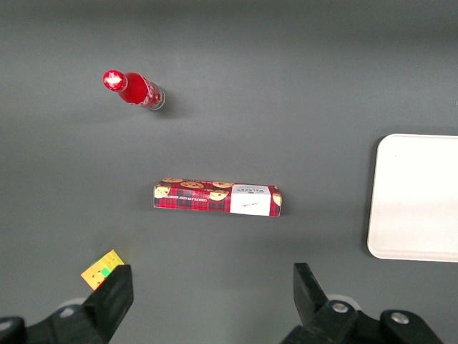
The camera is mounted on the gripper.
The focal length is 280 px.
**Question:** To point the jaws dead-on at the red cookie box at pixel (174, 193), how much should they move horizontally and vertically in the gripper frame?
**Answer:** Left 0.09 metres and down 0.04 metres.

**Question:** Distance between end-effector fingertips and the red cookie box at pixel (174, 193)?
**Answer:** Approximately 0.35 metres.

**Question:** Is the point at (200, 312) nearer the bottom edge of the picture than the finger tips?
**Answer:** Yes.

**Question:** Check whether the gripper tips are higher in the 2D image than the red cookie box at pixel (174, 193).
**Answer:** No.

